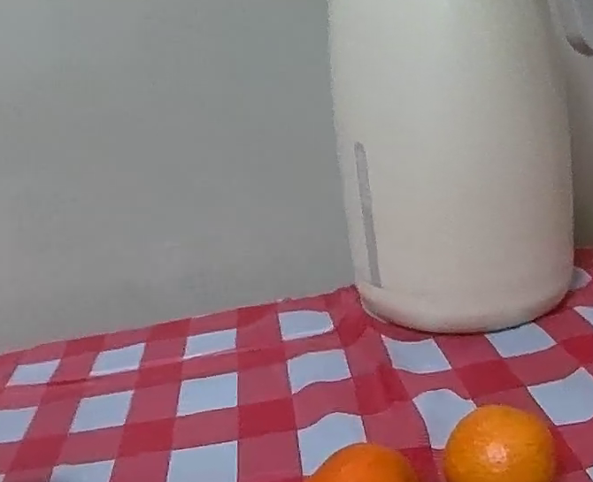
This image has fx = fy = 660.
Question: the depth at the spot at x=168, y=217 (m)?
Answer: Around 0.451 meters.

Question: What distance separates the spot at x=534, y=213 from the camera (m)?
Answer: Looks like 0.325 meters.

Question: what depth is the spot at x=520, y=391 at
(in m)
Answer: Close to 0.278 meters.

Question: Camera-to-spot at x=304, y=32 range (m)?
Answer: Estimated at 0.425 meters.

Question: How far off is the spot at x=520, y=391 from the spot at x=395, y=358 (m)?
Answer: Close to 0.067 meters.

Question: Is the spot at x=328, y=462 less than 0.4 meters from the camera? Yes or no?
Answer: Yes.

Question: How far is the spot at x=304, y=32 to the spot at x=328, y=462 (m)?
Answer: Around 0.310 meters.

